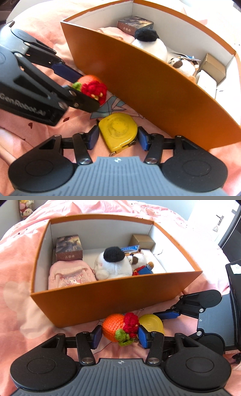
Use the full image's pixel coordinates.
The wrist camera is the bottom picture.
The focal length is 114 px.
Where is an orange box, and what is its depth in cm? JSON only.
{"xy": [105, 299], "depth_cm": 14.3}
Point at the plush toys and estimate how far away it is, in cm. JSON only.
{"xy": [113, 266], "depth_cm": 17.4}
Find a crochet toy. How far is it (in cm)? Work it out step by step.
Position in the image: (116, 328)
Edges: (119, 314), (122, 346)
Size in the image = sqrt((122 - 119)^2 + (346 - 314)^2) = 32 px
Real size ≈ 4.4 cm
Depth = focal length * real size / size in the image = 114 * 4.4 / 32 = 15.7 cm
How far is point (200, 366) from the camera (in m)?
0.046
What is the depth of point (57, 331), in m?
0.157
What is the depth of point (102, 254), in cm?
17.7
